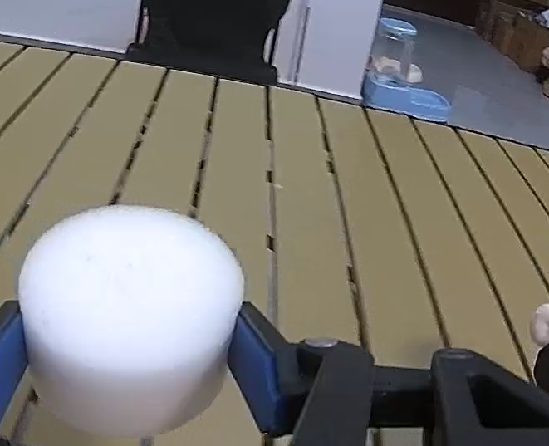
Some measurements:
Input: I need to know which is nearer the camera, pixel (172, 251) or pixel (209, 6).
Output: Pixel (172, 251)
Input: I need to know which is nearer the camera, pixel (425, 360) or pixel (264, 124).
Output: Pixel (425, 360)
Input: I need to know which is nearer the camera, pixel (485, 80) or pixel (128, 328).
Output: Pixel (128, 328)
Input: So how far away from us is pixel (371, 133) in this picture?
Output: 26.5 inches
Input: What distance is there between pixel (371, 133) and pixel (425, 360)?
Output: 13.6 inches
